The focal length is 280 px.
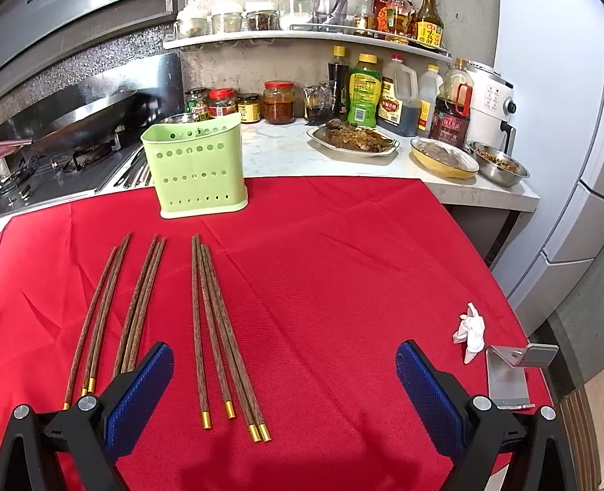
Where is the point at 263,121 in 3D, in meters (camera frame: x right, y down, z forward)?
(-0.113, -0.386, 0.791)

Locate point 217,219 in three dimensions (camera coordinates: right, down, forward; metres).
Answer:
(-0.125, -0.040, 0.397)

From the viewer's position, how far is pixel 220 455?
168 mm

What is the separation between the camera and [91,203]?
42.9 cm

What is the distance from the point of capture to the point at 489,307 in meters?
0.294

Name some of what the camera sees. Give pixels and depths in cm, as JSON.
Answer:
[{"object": "chopsticks", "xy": [215, 325], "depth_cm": 26.3}]

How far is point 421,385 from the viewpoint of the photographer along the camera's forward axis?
0.274ft

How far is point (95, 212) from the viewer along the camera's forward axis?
408 millimetres

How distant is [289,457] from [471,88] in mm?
865

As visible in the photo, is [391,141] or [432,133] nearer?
[391,141]

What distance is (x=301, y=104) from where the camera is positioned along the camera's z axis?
2.653ft

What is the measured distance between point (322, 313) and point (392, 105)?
729 mm

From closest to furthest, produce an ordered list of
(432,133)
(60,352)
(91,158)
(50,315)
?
1. (60,352)
2. (50,315)
3. (91,158)
4. (432,133)

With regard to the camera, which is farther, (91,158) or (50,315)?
(91,158)

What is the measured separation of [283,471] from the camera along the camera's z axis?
0.164 m

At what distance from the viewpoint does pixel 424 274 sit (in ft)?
1.093

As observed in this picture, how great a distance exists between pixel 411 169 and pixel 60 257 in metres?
0.720

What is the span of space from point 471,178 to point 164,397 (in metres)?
0.754
